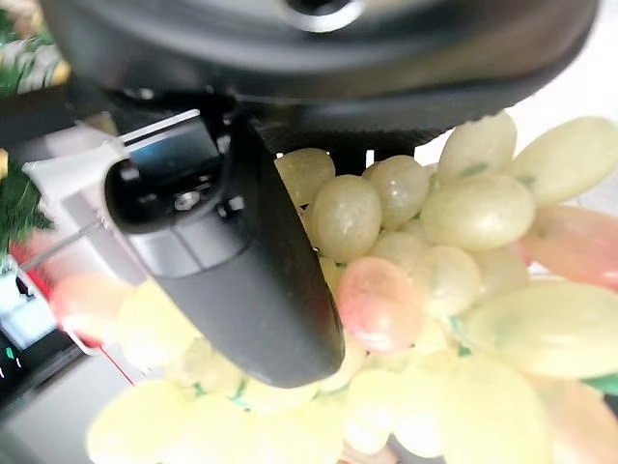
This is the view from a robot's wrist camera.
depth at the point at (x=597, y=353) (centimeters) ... 6.4
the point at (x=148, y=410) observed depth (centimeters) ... 8.1
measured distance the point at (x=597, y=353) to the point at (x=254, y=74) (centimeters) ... 9.2
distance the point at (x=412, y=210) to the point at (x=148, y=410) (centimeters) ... 9.7
